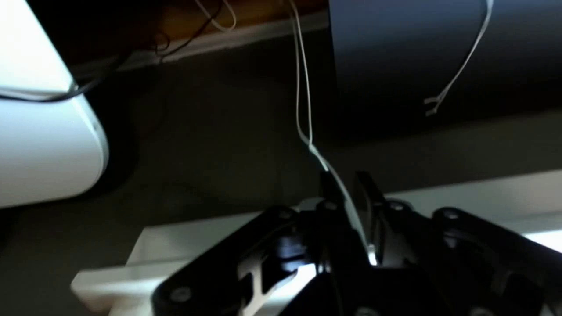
Question: Which of the two, the spot at (386,45) or the spot at (167,187), is further from the camera?
[1] the spot at (386,45) [2] the spot at (167,187)
Answer: 2

Question: Which is further into the scene, the spot at (11,115) or the spot at (251,166)?
[1] the spot at (11,115) [2] the spot at (251,166)
Answer: 2

Question: Estimate depth: the spot at (326,161).
[1] 0.125 metres [2] 0.399 metres [3] 0.224 metres [4] 0.712 metres
Answer: 2

Question: What is the distance between the camera and the spot at (78,231)?
[1] 0.825 metres [2] 0.096 metres [3] 0.403 metres [4] 0.197 metres
Answer: 3

Question: From the camera, how far is the spot at (34,91)?
[1] 0.298 metres [2] 0.625 metres
Answer: 1

